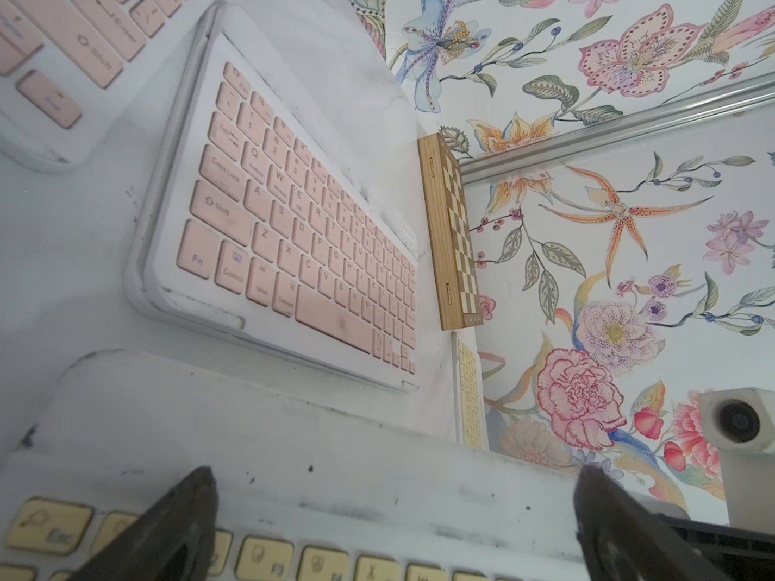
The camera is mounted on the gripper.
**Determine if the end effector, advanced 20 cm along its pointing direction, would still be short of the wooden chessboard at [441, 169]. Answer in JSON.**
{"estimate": true}

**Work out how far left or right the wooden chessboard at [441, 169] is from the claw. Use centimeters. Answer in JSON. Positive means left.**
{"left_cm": -5.5}

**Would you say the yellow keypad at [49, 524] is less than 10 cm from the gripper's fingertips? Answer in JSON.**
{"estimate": true}

